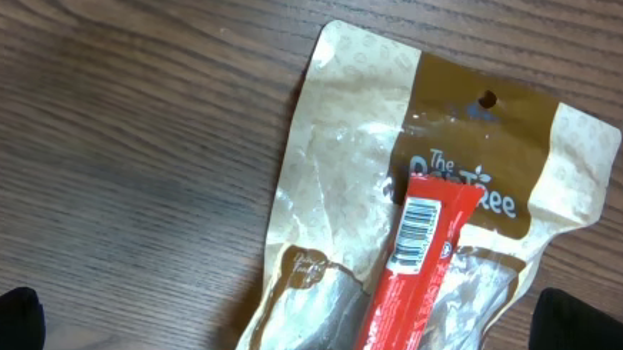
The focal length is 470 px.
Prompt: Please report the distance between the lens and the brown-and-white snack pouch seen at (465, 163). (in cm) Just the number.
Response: 20.3

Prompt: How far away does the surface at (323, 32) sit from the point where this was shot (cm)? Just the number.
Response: 19.3

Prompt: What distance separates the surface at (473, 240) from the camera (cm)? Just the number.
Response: 20.9

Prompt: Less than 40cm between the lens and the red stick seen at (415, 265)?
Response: Yes

